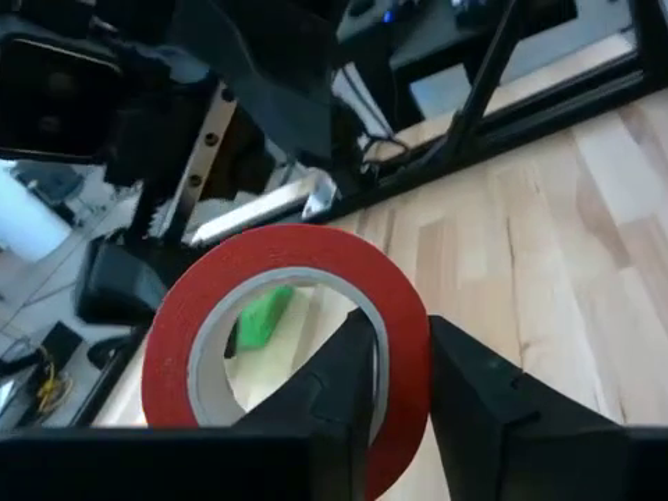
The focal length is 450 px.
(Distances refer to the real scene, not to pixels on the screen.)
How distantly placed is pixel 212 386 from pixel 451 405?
5.6 centimetres

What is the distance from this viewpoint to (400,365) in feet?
0.315

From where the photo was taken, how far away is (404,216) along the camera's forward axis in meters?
0.530

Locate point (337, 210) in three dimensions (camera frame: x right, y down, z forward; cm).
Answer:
(0.5, -5.2, 59.5)

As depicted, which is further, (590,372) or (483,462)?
(590,372)

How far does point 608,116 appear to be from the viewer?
450 millimetres

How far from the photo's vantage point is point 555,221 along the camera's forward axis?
0.390 m

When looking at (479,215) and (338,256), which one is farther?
(479,215)

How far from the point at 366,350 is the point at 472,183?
1.495ft

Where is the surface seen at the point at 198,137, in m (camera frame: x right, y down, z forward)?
(-0.059, -0.050, 0.202)

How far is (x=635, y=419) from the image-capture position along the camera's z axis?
24.5 centimetres

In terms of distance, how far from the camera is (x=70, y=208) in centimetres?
472.4

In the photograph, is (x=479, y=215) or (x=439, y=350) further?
(x=479, y=215)

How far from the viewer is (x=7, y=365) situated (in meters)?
3.233

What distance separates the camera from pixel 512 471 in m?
0.056

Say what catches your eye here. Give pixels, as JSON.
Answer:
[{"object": "red ring", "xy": [404, 365]}]

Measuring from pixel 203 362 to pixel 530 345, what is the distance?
0.278 metres

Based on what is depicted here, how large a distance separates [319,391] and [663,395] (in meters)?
0.267
